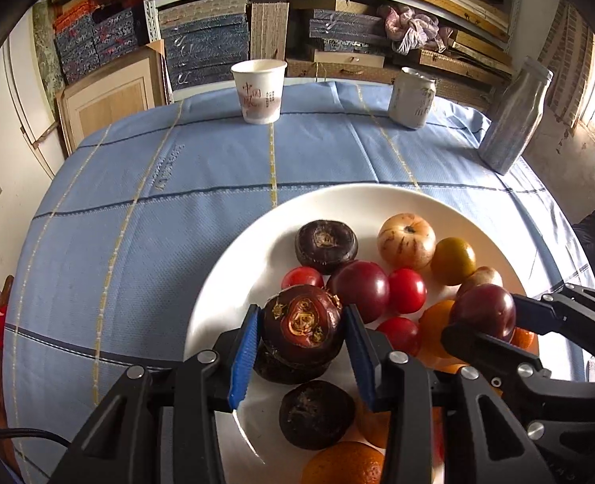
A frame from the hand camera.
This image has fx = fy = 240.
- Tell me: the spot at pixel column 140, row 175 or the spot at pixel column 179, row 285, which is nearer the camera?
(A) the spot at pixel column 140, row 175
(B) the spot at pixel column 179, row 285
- B
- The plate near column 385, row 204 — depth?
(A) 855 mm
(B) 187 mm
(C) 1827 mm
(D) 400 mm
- B
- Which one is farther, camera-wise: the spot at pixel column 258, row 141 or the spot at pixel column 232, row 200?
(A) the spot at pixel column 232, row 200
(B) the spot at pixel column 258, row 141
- B
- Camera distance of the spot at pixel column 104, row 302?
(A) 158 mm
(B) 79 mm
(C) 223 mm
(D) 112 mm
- A
